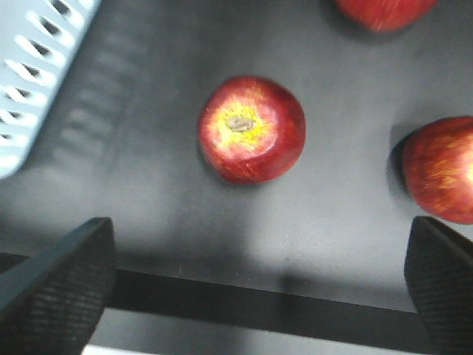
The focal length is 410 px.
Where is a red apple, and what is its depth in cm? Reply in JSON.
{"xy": [252, 123], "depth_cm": 24.7}
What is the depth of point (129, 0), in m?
0.33
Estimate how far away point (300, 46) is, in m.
0.33
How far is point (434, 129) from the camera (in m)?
0.28
